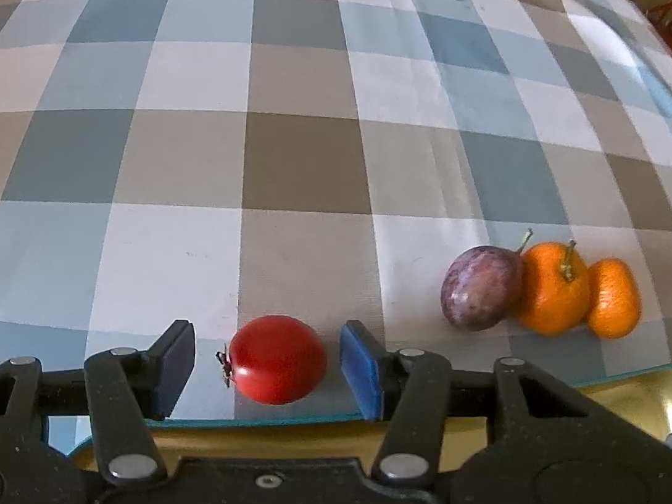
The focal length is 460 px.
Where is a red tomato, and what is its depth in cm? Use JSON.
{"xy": [274, 362], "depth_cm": 15.2}
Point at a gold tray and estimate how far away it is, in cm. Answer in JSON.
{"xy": [638, 398], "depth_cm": 16.8}
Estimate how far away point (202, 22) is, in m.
0.287
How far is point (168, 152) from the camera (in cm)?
23.0
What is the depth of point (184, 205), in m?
0.214
